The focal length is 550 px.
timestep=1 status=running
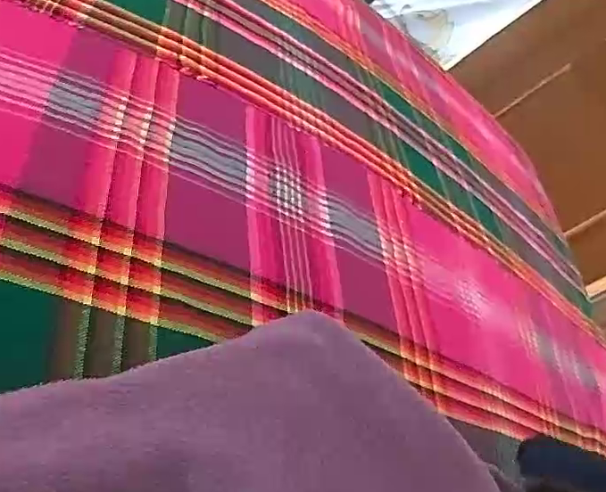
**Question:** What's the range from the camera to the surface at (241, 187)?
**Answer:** 21.1 centimeters.

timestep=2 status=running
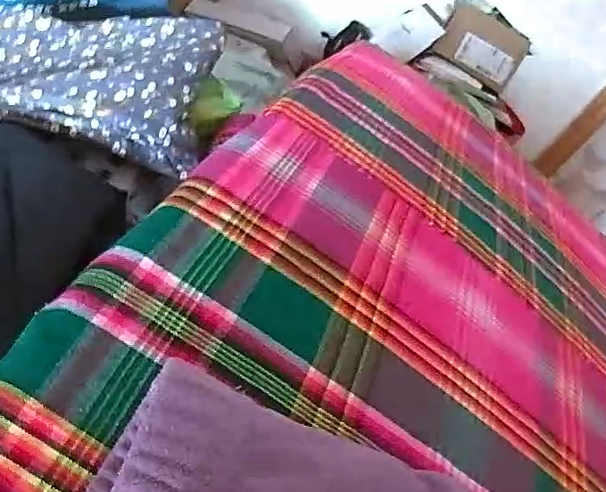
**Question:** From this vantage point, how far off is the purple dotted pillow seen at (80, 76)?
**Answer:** 37.9 centimeters.

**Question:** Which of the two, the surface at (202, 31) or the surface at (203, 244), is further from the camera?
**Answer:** The surface at (202, 31).

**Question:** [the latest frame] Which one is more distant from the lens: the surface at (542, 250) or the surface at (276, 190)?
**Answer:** The surface at (542, 250).

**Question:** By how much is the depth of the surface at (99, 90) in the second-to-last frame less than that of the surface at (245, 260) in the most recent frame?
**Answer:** 4.9 centimeters.

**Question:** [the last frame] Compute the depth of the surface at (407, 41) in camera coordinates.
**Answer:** 124.0 centimeters.

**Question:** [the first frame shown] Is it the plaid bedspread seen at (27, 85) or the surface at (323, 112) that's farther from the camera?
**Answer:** The surface at (323, 112).

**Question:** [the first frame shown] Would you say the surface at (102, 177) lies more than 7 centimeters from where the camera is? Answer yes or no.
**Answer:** Yes.

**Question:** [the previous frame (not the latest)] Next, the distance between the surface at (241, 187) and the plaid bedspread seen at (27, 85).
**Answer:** 8.8 centimeters.

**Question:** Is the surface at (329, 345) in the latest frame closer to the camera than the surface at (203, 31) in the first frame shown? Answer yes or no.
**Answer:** Yes.

